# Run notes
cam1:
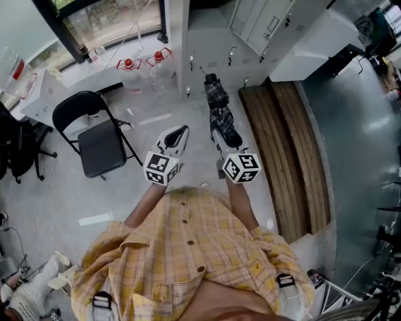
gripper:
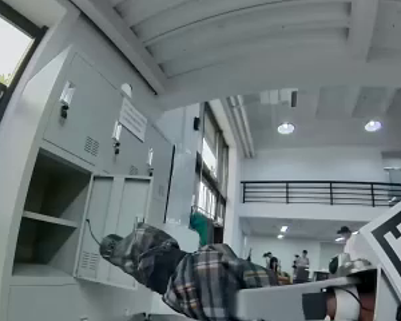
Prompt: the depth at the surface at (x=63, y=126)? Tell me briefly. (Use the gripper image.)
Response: 0.64 m or so.

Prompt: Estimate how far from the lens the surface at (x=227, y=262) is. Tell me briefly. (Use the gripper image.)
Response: I'd say 0.16 m.

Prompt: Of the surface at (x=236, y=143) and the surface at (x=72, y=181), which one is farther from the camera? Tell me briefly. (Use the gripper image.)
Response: My answer is the surface at (x=236, y=143).

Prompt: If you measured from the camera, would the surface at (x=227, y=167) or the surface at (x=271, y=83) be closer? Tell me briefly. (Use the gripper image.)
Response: the surface at (x=271, y=83)

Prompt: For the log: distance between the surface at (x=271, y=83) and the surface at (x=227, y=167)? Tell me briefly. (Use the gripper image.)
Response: 4.63 m or so.

